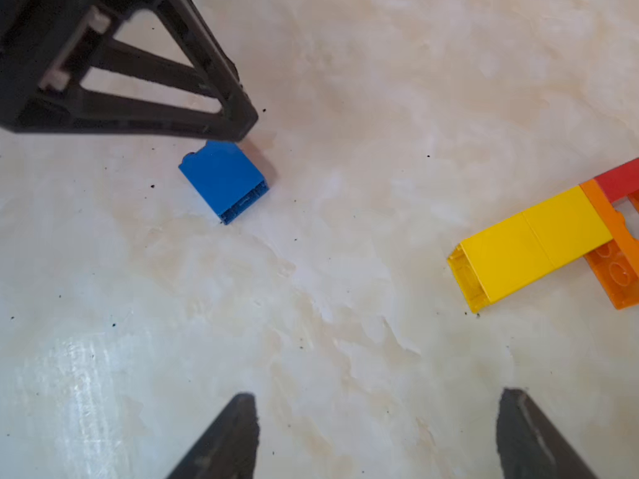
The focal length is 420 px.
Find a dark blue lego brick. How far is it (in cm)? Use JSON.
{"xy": [229, 181], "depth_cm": 23.4}
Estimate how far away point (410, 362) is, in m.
0.22
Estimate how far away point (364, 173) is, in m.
0.26
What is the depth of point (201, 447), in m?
0.08
